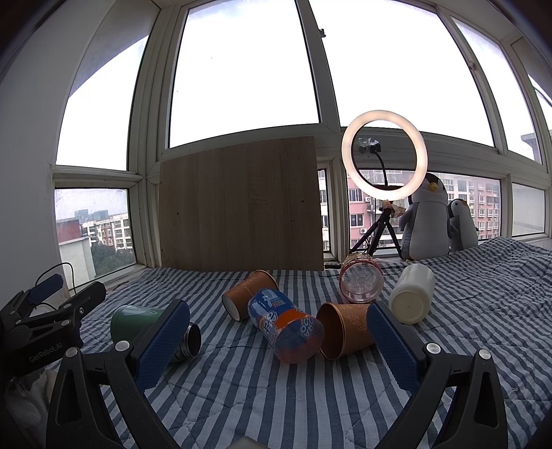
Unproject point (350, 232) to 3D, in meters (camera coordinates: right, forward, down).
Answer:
(0.244, 0.676, -0.022)

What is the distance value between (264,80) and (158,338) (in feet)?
2.72

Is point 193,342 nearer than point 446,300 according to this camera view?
Yes

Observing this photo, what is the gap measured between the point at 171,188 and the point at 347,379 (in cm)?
72.6

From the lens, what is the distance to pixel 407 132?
1.318 ft

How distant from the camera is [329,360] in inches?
8.86

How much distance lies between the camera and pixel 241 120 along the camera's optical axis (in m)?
0.66

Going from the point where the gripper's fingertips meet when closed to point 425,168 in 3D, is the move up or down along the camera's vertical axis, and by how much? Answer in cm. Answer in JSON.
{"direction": "up", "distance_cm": 21.2}

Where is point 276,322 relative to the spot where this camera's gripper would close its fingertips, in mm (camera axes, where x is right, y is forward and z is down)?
(-2, 105, 60)

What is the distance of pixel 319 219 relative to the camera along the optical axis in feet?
1.95

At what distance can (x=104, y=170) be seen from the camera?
19.58 inches

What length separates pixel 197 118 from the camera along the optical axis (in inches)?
26.71

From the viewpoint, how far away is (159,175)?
2.284 ft

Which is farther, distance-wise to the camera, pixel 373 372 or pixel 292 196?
pixel 292 196

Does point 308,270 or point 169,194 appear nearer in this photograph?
point 308,270

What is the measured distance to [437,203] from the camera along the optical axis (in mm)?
519

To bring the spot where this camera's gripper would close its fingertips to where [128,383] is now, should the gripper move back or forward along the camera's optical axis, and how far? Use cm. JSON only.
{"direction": "back", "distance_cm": 8.6}

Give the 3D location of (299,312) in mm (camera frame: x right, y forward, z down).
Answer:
(27, 238, 85)

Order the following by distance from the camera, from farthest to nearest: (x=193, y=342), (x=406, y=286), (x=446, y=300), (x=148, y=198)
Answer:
(x=148, y=198)
(x=446, y=300)
(x=406, y=286)
(x=193, y=342)

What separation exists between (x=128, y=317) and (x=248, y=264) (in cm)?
42.7

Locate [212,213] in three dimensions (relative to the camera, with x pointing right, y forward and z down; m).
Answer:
(-0.199, 0.640, -0.081)

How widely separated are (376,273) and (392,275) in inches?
6.52

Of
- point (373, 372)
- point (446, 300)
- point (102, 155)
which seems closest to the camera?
point (373, 372)

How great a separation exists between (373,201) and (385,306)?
644 millimetres

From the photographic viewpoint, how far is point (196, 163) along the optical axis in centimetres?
64.4

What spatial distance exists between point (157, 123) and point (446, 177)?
1.15 m

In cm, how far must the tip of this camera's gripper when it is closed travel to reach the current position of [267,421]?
13.1
